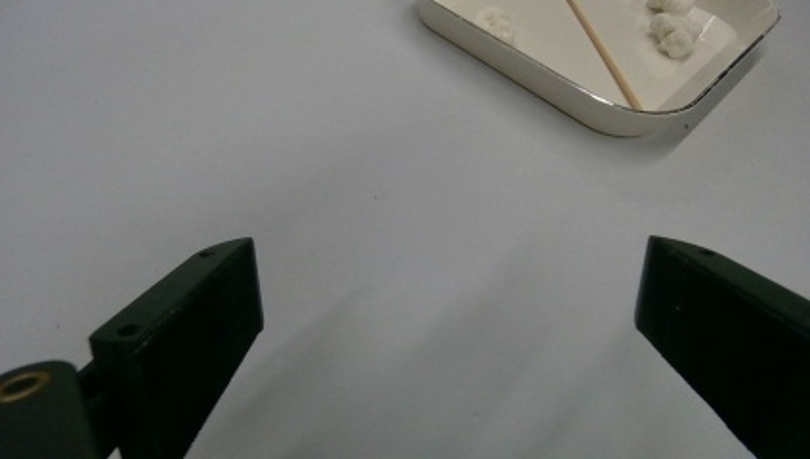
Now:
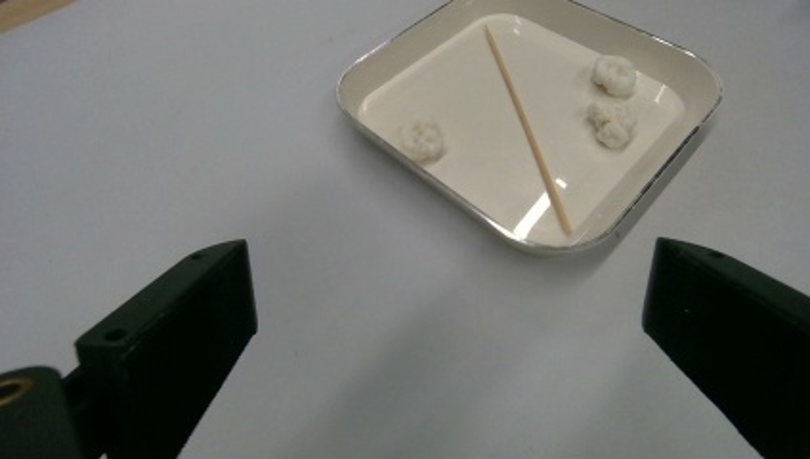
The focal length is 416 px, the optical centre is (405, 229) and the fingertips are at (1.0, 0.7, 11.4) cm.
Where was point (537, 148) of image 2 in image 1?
[604, 51]
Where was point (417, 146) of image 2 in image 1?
[493, 29]
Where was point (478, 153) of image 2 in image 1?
[547, 50]
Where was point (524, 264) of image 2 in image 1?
[598, 140]
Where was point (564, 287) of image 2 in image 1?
[633, 167]
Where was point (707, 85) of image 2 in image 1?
[761, 10]
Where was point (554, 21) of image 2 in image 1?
out of view
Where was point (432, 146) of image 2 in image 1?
[506, 34]
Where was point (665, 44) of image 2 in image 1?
out of view
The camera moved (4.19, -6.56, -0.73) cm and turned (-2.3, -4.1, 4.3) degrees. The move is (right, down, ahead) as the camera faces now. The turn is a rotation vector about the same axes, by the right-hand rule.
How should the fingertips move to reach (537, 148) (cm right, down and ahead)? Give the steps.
Same point in image 1: (604, 51)
Lens distortion: small
Without the rotation = (604, 51) rotated by (2.3, 4.1, -4.3) degrees = (631, 7)
Disparity in y = 7 - 148 = -141 px
Pixels from centre = 7 - 229 = -222 px
Depth = (focal length * move down - pixels from centre * move ahead) / disparity = (416 * (-6.56) - (-222) * (-0.73)) / (-141) = (-2728.96 - 162.06) / (-141) = -2891.02 / (-141) = 20.5 cm
Right of the camera = (x - centre x) * depth / focal length = (537 - 405) * 20.5 / 416 = 6.5 cm
Down from the camera = (y - centre y) * depth / focal length = (148 - 229) * 20.5 / 416 = -4.0 cm
From the fingertips = (right, down, depth) - fingertips = (6.5, -4.0, 20.5) - (1.0, 0.7, 11.4) = (5.5, -4.7, 9.1) cm
Between the fingers? no
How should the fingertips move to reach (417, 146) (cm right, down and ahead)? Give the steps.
Same point in image 1: (493, 29)
Lens distortion: small
Without the rotation = (493, 29) rotated by (2.3, 4.1, -4.3) degrees = (510, -3)
Disparity in y = -3 - 146 = -149 px
Pixels from centre = -3 - 229 = -232 px
Depth = (focal length * move down - pixels from centre * move ahead) / disparity = (416 * (-6.56) - (-232) * (-0.73)) / (-149) = (-2728.96 - 169.36) / (-149) = -2898.32 / (-149) = 19.5 cm
Right of the camera = (x - centre x) * depth / focal length = (417 - 405) * 19.5 / 416 = 0.6 cm
Down from the camera = (y - centre y) * depth / focal length = (146 - 229) * 19.5 / 416 = -3.9 cm
From the fingertips = (right, down, depth) - fingertips = (0.6, -3.9, 19.5) - (1.0, 0.7, 11.4) = (-0.4, -4.6, 8.1) cm
Between the fingers? no
